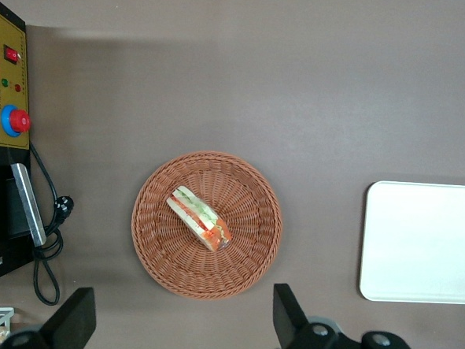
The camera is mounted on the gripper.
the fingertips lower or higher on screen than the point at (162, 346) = higher
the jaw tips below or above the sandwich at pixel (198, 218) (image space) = below
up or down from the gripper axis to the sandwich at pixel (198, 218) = down
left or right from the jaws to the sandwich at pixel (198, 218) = left
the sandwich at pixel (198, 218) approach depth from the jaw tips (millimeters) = 367
